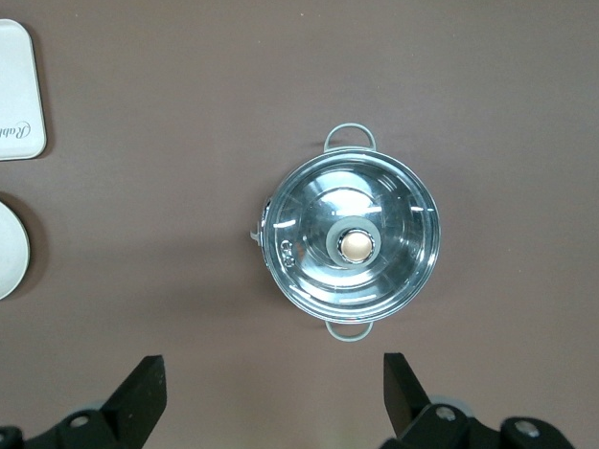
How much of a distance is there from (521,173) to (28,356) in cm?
92.8

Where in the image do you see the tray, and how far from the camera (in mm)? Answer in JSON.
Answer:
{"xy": [14, 89], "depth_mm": 611}

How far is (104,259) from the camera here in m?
0.646

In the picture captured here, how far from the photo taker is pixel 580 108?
0.604 meters

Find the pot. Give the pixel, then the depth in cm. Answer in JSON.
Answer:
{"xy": [353, 242], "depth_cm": 45.4}

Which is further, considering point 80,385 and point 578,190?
point 80,385

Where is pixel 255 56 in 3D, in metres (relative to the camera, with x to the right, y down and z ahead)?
(-0.072, -0.275, 0.603)

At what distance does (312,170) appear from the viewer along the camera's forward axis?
50.7 cm

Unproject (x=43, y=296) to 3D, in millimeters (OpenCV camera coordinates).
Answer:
(-457, 128, 655)

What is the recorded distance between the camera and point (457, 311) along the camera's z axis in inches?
25.51

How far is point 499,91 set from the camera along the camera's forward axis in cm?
60.3

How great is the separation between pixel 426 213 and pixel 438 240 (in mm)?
40

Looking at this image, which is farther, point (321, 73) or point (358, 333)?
point (358, 333)

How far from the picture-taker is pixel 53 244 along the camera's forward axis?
64.4cm

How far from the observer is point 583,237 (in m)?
0.630

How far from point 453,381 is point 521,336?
0.144 metres

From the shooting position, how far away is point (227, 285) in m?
0.649

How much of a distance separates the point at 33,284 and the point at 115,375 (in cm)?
21.9
